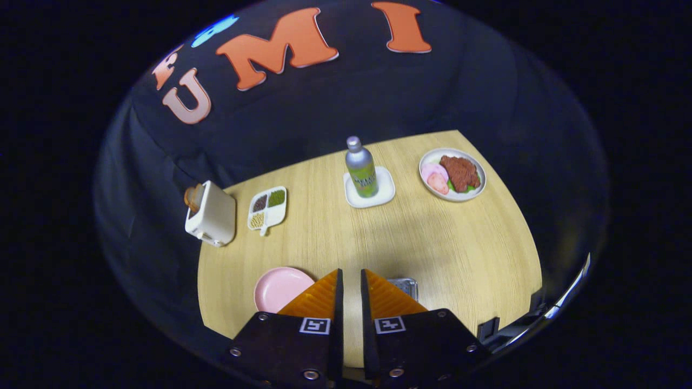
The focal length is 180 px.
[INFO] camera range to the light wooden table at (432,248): 14 in
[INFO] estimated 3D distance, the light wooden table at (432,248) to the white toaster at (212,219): 24 in
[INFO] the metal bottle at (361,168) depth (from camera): 15 in
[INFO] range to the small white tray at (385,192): 19 in
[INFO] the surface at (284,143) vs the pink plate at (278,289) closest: The pink plate at (278,289)
